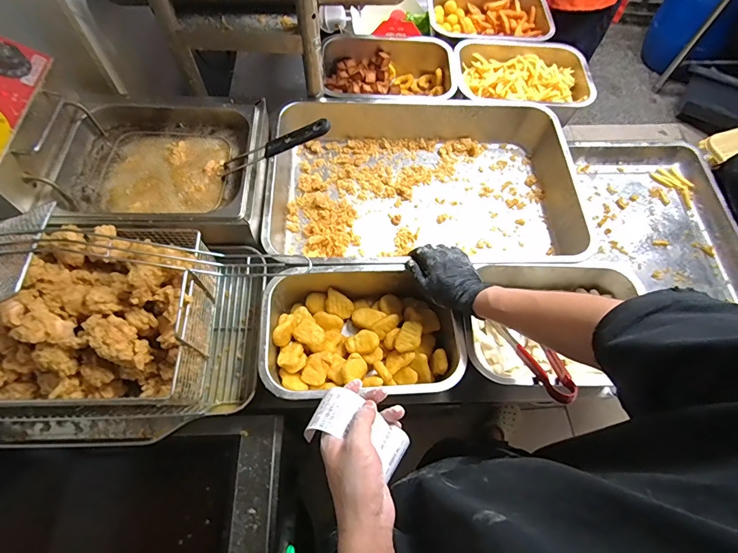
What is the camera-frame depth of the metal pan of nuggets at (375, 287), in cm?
66.7
